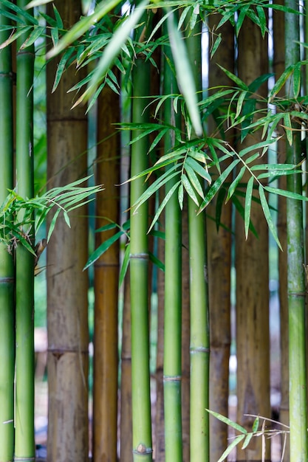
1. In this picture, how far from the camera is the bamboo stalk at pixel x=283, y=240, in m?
2.031 meters
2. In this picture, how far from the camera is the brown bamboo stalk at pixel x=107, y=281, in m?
1.926 meters
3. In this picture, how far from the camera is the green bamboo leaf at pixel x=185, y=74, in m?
1.055 meters
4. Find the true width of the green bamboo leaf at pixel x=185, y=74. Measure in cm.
1.7 centimeters
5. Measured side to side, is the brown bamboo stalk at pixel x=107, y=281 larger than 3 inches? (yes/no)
no
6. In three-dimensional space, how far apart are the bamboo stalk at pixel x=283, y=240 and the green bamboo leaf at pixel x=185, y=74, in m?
1.039 meters
